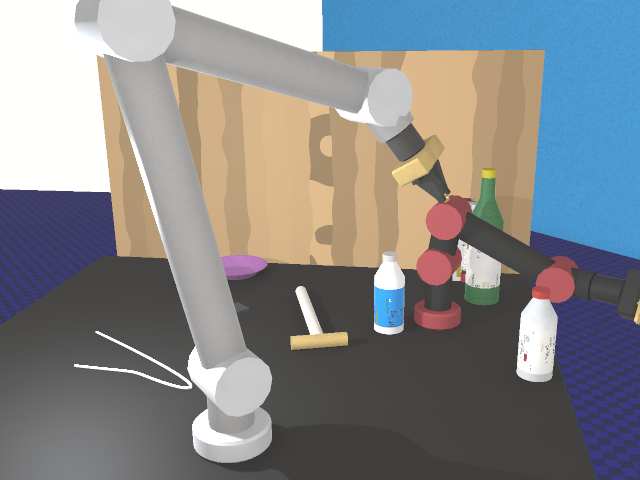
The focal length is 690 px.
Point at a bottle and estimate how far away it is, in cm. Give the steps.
Location: (389, 296)
Edges: (389, 251), (389, 333)
Size in the image = 333 - 251 = 82 px
Physical size ≈ 16.9 cm
Distance from the camera = focal length × physical size / size in the image = 690 × 16.9 / 82 = 142.2 cm
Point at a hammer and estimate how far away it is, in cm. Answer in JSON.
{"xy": [314, 328], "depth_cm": 138.4}
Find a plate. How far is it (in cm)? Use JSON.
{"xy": [242, 266], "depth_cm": 181.3}
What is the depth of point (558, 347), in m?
3.196
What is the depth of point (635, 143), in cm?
424.5
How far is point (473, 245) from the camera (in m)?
1.386
